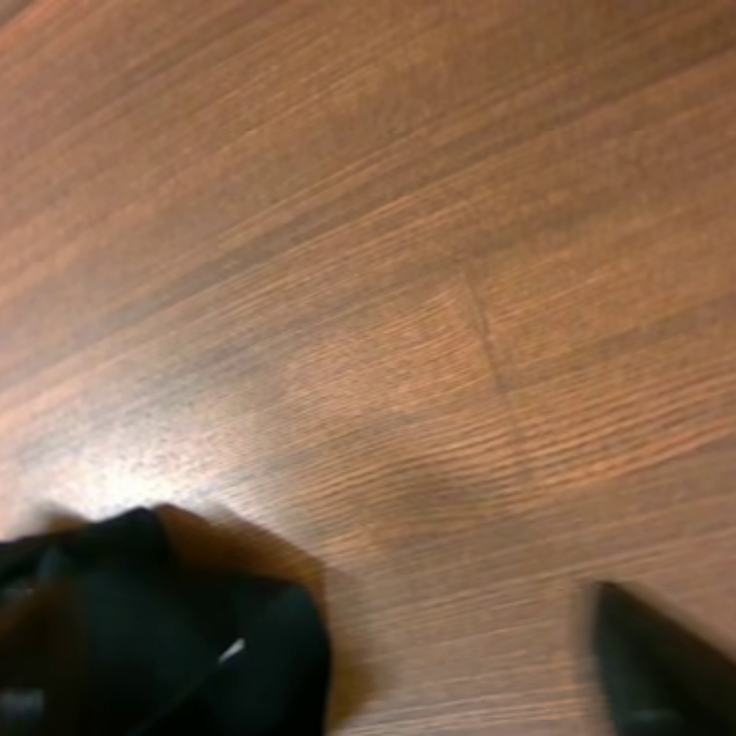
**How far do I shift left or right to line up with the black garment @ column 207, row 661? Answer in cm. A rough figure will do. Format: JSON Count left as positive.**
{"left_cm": 6}

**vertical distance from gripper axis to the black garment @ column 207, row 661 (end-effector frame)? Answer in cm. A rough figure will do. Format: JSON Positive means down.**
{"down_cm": 17}

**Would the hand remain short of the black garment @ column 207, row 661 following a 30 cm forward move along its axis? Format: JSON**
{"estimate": false}

